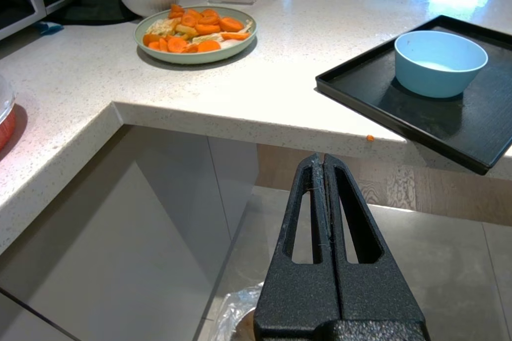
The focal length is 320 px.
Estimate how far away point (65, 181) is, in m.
0.373
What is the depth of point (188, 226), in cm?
75.6
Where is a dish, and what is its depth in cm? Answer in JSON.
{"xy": [439, 61], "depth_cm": 47.4}
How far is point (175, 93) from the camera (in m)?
0.443
